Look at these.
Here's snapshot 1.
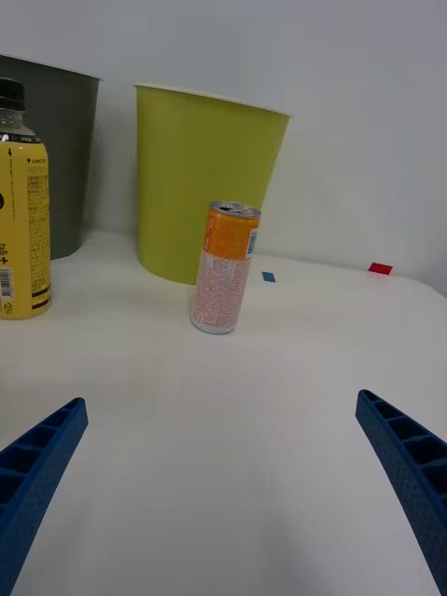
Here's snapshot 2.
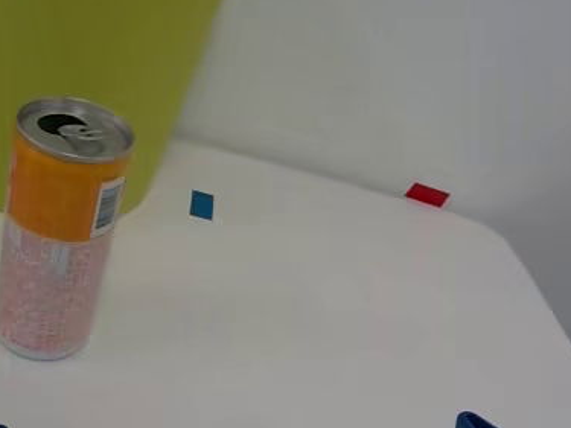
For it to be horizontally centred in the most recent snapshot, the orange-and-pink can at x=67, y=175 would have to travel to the right.
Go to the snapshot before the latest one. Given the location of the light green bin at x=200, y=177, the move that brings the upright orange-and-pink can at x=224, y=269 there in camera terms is 0.028 metres left, 0.114 metres up and 0.068 metres forward.
